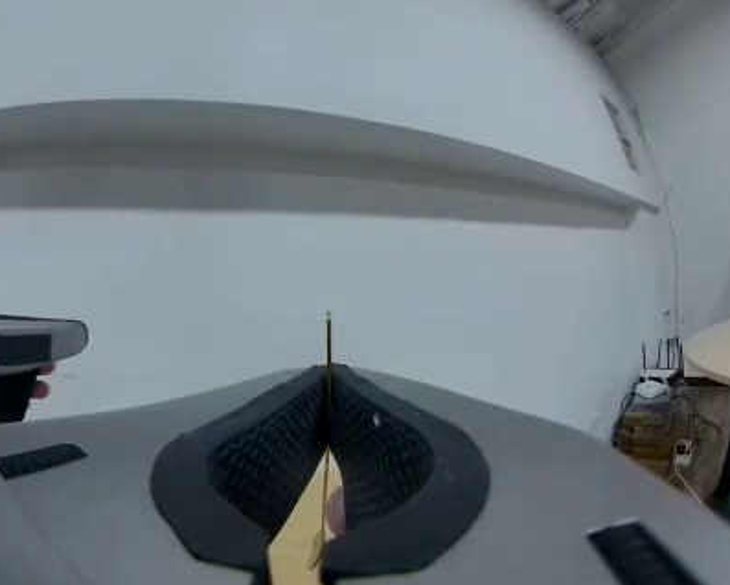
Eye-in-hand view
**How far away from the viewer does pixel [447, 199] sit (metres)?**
The depth is 0.779 metres.

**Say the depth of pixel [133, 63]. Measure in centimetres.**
26.5 centimetres or so.

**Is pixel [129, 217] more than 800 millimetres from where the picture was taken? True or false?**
false

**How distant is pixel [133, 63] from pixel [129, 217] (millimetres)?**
My estimate is 300 millimetres.

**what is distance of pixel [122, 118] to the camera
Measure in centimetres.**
Depth: 31.6 centimetres.

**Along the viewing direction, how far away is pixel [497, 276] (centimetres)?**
Looks like 85.9 centimetres.

